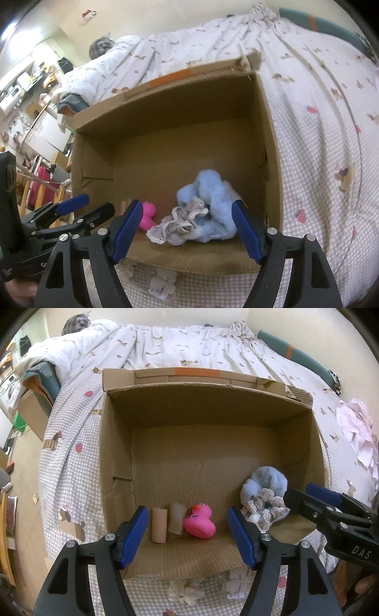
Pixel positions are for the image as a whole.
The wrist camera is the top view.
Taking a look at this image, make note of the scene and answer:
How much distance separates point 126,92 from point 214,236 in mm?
376

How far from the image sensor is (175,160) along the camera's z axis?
0.24 metres

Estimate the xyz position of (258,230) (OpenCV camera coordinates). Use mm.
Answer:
(43, 40, 75)

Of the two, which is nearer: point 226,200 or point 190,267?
point 190,267

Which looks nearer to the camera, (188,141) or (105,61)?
(188,141)

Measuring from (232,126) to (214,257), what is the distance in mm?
180

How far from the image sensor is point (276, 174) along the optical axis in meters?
0.10

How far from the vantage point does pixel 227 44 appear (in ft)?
1.64

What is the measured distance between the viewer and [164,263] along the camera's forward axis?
5.00 inches

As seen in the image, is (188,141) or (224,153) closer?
(224,153)

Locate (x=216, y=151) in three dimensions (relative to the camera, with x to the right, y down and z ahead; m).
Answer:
(0.043, -0.018, 0.215)

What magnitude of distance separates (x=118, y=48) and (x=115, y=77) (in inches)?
18.12

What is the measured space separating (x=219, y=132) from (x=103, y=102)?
0.846 ft

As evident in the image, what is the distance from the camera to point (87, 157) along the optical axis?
22.1cm

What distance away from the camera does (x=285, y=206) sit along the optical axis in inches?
6.70

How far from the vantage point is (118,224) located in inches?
3.09

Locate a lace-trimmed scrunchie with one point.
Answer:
[182, 218]

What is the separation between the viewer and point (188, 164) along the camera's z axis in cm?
22.8
